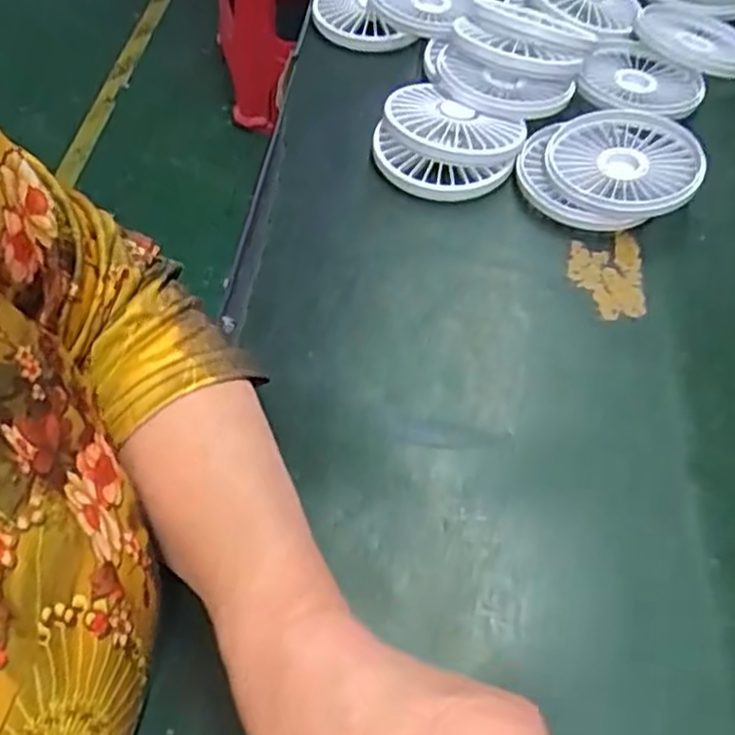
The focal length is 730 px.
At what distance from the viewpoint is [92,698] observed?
21.3 cm

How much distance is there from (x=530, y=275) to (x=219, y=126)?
3.958ft

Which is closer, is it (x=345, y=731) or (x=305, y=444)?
(x=345, y=731)

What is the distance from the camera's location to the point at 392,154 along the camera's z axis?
1.452 ft

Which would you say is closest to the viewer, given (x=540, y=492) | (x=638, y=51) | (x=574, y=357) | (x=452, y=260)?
(x=540, y=492)

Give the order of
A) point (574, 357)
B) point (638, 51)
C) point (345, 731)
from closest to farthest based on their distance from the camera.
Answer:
point (345, 731), point (574, 357), point (638, 51)

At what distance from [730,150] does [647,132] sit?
0.067 meters

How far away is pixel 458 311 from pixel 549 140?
6.04 inches

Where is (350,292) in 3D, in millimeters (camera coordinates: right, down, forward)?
(-9, -41, 399)

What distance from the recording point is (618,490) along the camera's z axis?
0.332 meters

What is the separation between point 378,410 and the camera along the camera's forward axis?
35.1 centimetres

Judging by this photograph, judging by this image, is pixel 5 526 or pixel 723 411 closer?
pixel 5 526

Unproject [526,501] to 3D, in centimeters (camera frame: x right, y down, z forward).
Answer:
(7.1, 6.0, 32.4)

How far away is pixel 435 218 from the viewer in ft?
1.430

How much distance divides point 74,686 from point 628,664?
0.206m

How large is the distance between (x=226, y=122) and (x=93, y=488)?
4.364 feet

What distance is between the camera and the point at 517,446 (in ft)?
1.116

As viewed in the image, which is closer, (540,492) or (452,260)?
(540,492)

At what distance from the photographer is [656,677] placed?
0.287m

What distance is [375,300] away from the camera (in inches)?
15.45

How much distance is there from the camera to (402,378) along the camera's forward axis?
360 mm

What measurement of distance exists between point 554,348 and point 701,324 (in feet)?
0.271

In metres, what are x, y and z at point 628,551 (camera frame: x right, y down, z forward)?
(0.113, 0.080, 0.316)
